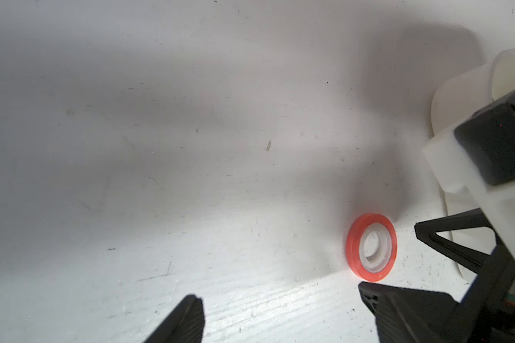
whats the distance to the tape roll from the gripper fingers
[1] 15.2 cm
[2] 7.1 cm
1
